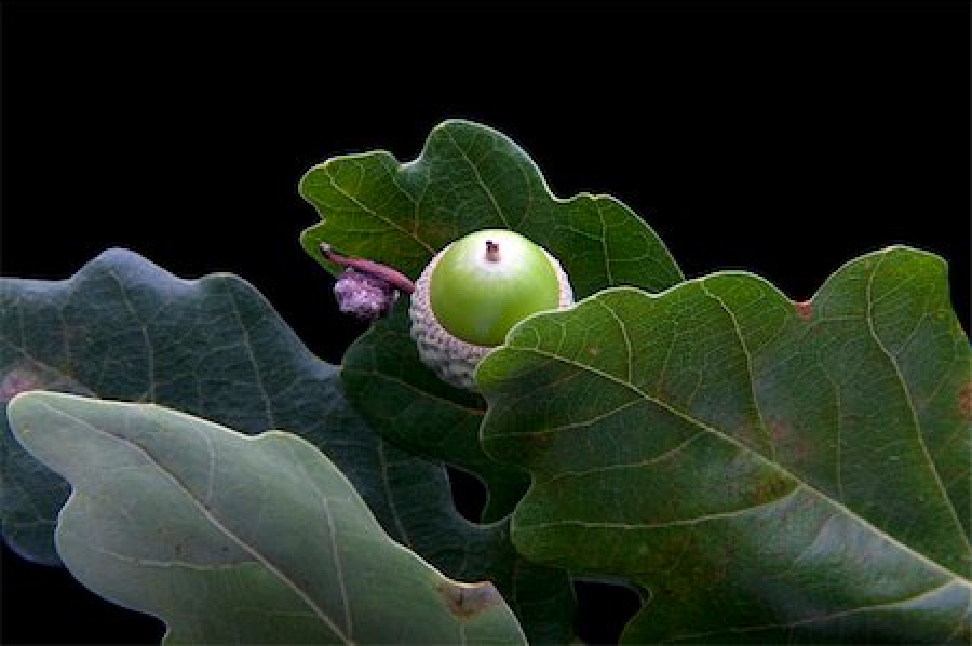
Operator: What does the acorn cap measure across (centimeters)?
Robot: 1.5 cm
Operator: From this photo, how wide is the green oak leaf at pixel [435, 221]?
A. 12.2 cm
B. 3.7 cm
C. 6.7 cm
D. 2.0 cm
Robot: B.
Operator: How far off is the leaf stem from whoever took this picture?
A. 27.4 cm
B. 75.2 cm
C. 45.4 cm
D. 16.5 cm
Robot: A.
